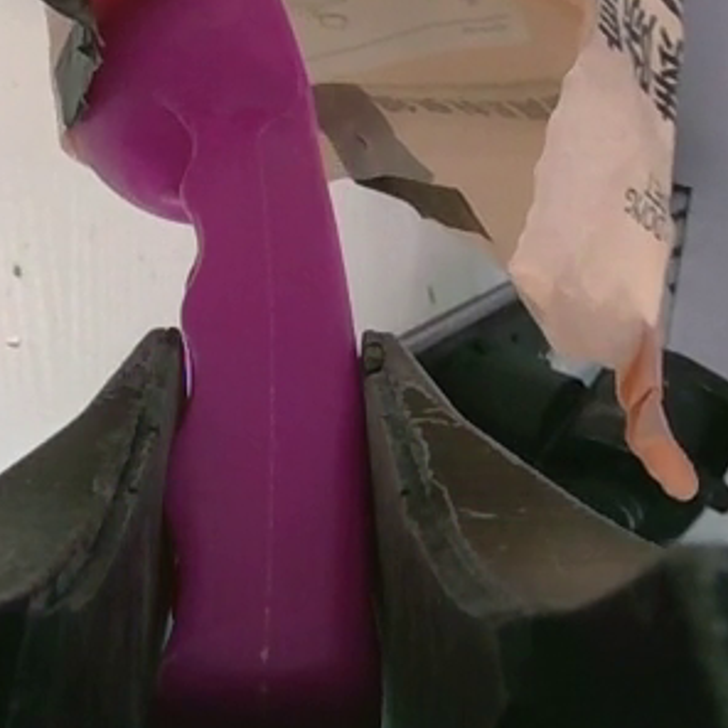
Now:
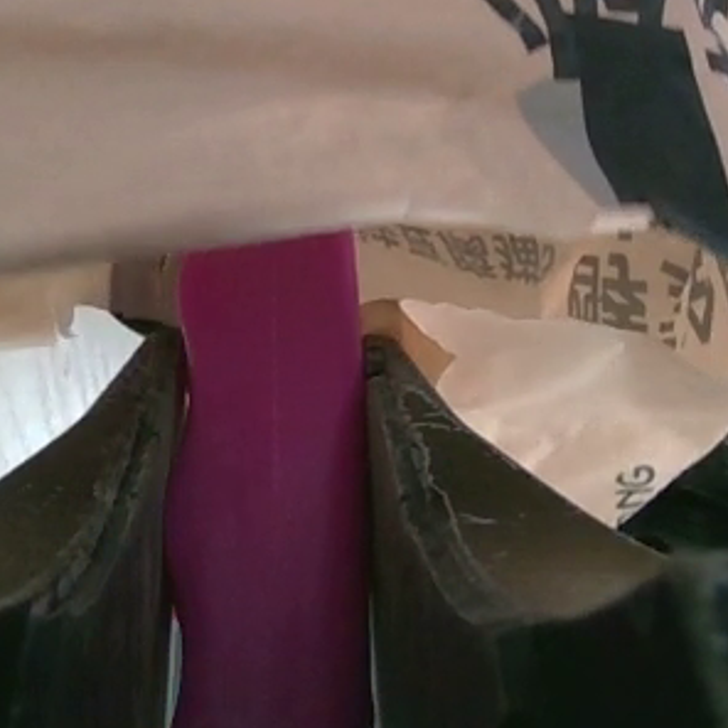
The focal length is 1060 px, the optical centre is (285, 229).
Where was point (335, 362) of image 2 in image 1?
moved
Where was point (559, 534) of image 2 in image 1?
on the gripper
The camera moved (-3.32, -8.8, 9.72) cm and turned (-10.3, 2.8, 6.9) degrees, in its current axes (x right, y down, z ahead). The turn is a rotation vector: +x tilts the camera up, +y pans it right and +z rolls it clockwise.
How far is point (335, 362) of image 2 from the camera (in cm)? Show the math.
Same point in image 1: it moved, so can't triangulate
Estimated depth ≈ 11.9 cm
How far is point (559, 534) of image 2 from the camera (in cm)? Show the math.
Same point in image 1: it moves with the camera, so can't triangulate
Estimated depth ≈ 7.8 cm
